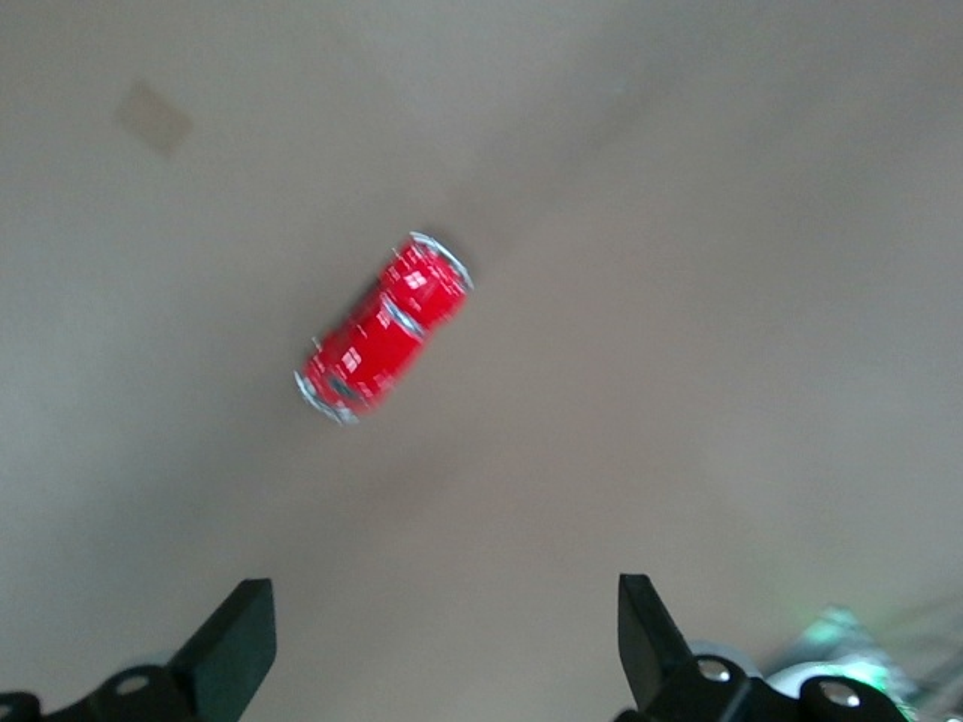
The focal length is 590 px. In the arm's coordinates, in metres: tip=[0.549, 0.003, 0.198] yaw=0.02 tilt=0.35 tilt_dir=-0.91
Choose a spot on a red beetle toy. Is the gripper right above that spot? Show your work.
Red beetle toy: at (355, 364)
Going straight down, the gripper lands at: (398, 367)
Gap right in the image ~ -0.023 m
Gap up in the image ~ 0.004 m
Image right, in the arm's axes = (cos(yaw), sin(yaw)) = (cos(0.02), sin(0.02)) = (1.000, 0.020)
Image up, in the arm's axes = (-sin(yaw), cos(yaw)) = (-0.020, 1.000)
Move = gap right * image right + gap up * image up = -0.023 * (1.000, 0.020) + 0.004 * (-0.020, 1.000) = (-0.023, 0.004) m
Target = tip + move = (0.549, 0.003) + (-0.023, 0.004) = (0.526, 0.007) m
Distance to move = sqrt((-0.023)**2 + 0.004**2) = 0.023 m
Lined up (within 0.02 m)? 0.023 >= 0.02, so no
